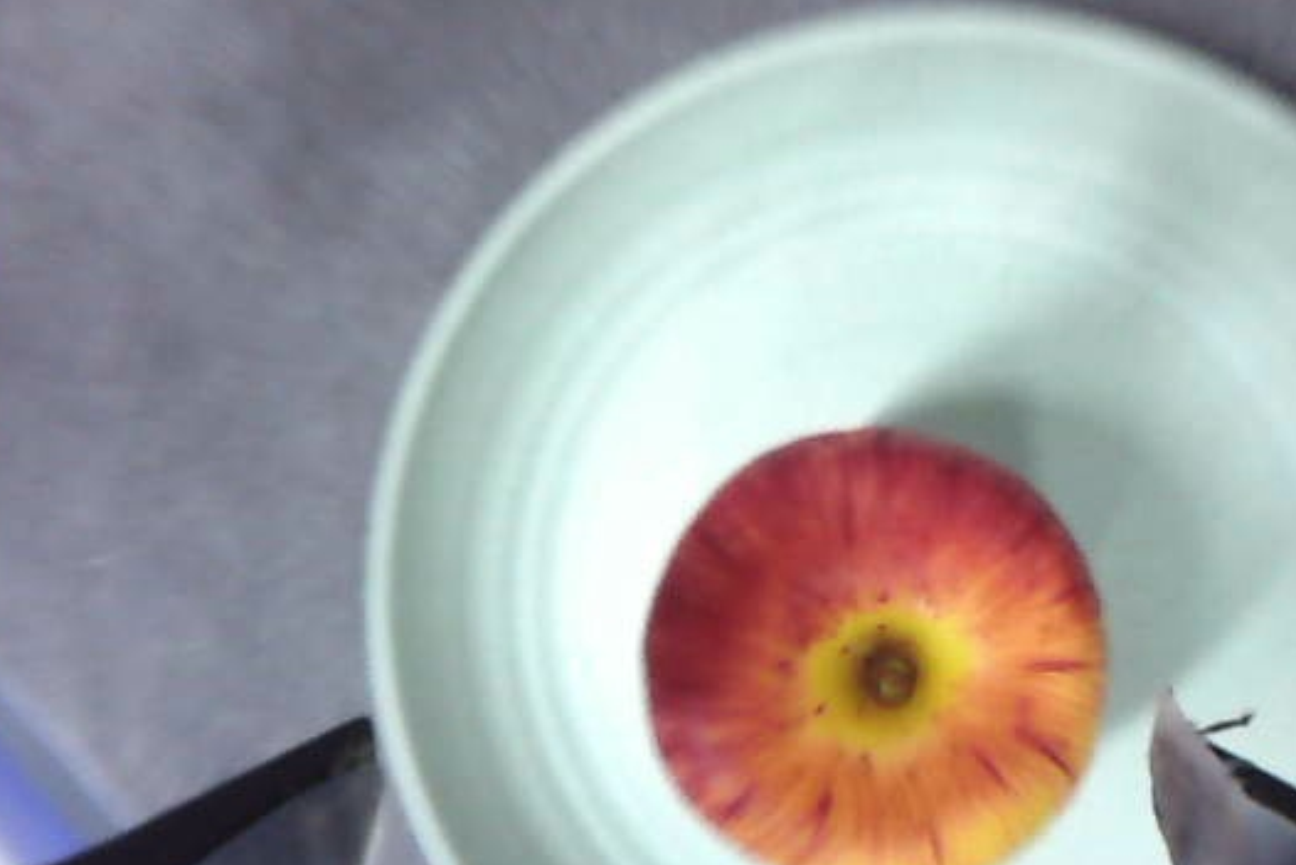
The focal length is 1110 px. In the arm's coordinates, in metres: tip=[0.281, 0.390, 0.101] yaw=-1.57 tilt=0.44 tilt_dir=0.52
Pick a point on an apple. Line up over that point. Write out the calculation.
Apple: at (875, 664)
Spot straight below the gripper: (810, 724)
Offset right in the picture ≈ 0.009 m
Offset up in the picture ≈ 0.009 m
Picture right, in the arm's axes = (cos(yaw), sin(yaw)) = (cos(-1.57), sin(-1.57)) = (0.001, -1.000)
Picture up, in the arm's axes = (-sin(yaw), cos(yaw)) = (1.000, 0.001)
Move = offset right * picture right + offset up * picture up = 0.009 * (0.001, -1.000) + 0.009 * (1.000, 0.001) = (0.009, -0.009) m
New position = tip + move = (0.281, 0.390) + (0.009, -0.009) = (0.290, 0.381) m
Length of the move = sqrt(0.009^2 + (-0.009)^2) = 0.013 m
Lined up before moving (within 0.02 m)? 0.013 < 0.02, so yes
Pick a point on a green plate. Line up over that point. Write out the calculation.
Green plate: at (590, 319)
Spot straight below the gripper: (810, 724)
Offset right in the picture ≈ -0.054 m
Offset up in the picture ≈ 0.068 m
Picture right, in the arm's axes = (cos(yaw), sin(yaw)) = (cos(-1.57), sin(-1.57)) = (0.001, -1.000)
Picture up, in the arm's axes = (-sin(yaw), cos(yaw)) = (1.000, 0.001)
Move = offset right * picture right + offset up * picture up = -0.054 * (0.001, -1.000) + 0.068 * (1.000, 0.001) = (0.068, 0.054) m
New position = tip + move = (0.281, 0.390) + (0.068, 0.054) = (0.349, 0.444) m
Length of the move = sqrt(0.068^2 + 0.054^2) = 0.087 m
Lined up before moving (within 0.02 m)? 0.087 >= 0.02, so no
